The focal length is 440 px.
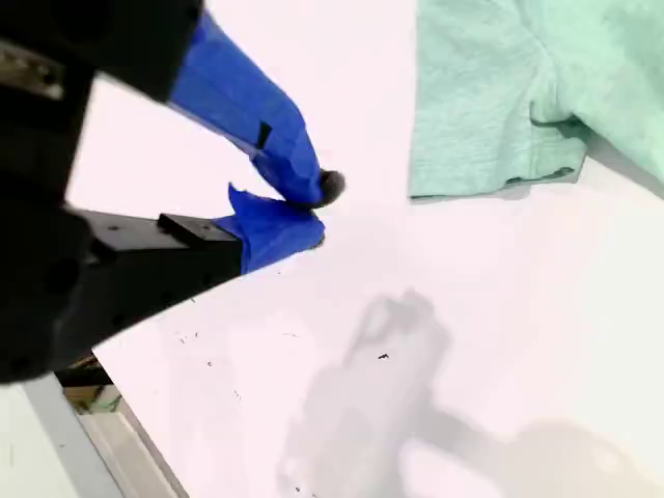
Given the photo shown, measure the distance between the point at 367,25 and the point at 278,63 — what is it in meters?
0.066

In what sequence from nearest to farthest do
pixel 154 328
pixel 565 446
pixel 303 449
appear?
pixel 565 446, pixel 303 449, pixel 154 328

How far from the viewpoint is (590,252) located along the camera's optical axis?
156 millimetres

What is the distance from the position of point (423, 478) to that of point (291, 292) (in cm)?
11.0

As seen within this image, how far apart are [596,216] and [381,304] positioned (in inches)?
3.66

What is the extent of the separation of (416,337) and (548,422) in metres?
0.056

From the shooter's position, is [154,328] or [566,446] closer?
[566,446]

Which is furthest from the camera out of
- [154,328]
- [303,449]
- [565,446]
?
[154,328]

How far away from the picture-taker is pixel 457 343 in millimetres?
176

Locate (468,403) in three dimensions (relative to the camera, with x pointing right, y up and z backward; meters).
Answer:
(0.042, -0.067, -0.169)

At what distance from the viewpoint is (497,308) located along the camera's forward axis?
0.559 feet

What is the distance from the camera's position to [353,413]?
196 mm

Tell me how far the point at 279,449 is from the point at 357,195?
14.0 centimetres

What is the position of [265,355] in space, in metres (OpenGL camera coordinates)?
(-0.047, -0.066, -0.234)

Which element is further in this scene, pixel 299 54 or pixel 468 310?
pixel 299 54

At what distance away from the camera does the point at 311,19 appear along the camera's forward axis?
275mm

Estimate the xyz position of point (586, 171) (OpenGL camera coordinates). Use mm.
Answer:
(84, 27, -165)

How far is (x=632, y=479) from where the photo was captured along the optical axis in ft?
0.449

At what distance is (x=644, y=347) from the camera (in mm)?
143

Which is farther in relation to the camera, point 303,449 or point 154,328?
point 154,328

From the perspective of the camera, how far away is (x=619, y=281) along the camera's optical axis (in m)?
0.150

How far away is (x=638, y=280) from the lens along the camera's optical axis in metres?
0.147
